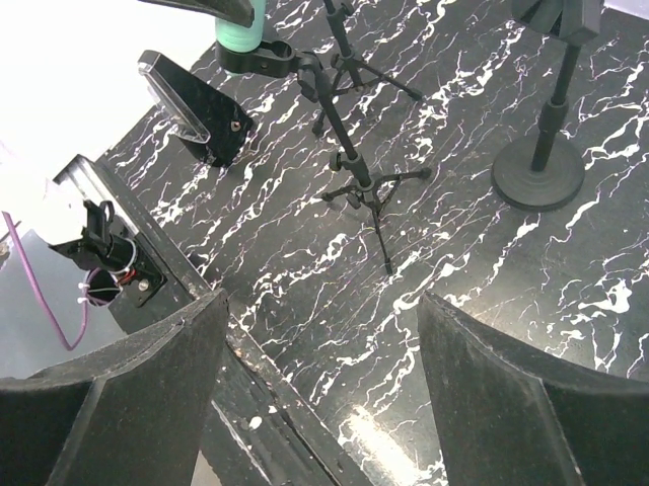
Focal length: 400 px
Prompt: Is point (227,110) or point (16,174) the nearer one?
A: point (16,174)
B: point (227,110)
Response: A

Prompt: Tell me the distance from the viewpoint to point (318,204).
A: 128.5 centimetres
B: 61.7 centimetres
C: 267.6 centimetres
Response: B

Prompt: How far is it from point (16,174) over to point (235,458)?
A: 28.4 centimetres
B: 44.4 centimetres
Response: B

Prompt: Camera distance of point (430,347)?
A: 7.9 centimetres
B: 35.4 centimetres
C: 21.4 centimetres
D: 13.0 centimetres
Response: D

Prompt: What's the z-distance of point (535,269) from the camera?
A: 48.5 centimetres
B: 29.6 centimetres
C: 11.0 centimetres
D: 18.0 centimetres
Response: A

